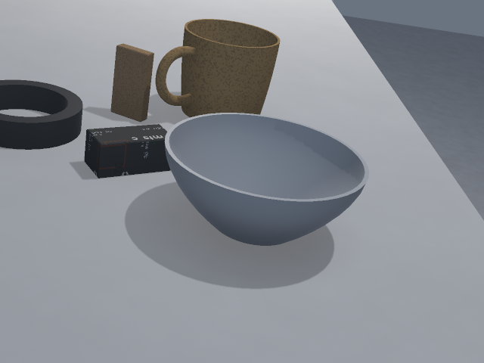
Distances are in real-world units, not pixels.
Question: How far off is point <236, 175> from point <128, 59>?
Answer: about 0.174 metres

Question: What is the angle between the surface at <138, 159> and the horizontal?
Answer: about 90 deg

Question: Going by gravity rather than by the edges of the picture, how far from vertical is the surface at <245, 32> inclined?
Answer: about 1 deg

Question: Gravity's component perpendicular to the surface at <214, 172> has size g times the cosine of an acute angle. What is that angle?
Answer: about 49 deg

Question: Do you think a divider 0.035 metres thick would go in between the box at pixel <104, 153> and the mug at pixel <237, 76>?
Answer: yes

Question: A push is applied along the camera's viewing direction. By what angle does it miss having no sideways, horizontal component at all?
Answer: about 64 deg

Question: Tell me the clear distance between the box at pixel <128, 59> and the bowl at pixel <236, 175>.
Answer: about 0.122 metres

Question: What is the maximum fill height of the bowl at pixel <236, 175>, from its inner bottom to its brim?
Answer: about 0.057 metres

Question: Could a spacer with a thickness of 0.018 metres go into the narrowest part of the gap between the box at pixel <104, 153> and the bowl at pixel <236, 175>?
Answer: yes

